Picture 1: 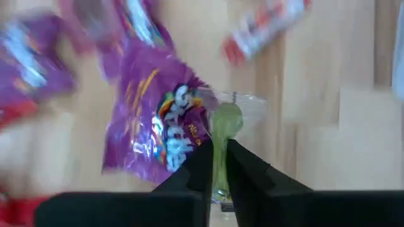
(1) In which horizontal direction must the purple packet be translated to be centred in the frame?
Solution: Right
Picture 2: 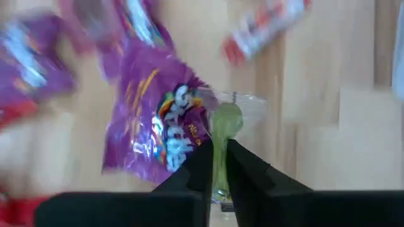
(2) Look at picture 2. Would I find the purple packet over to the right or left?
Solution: Left
